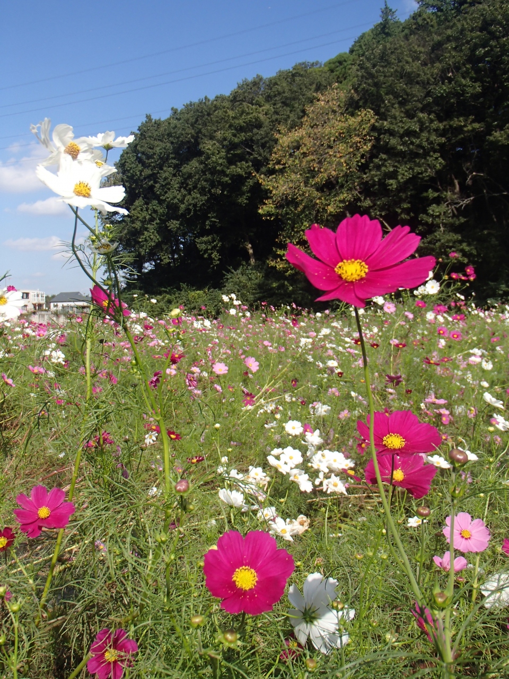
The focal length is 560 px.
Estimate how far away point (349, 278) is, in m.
0.347
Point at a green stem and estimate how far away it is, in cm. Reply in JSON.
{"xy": [378, 470], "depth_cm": 29.1}
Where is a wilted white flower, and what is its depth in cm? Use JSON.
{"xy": [317, 614], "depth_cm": 44.8}
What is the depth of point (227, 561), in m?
0.387
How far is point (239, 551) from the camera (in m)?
0.397
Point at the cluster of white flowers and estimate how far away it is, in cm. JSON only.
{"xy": [79, 167], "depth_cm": 43.3}
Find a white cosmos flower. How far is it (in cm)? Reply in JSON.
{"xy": [82, 185], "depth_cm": 42.6}
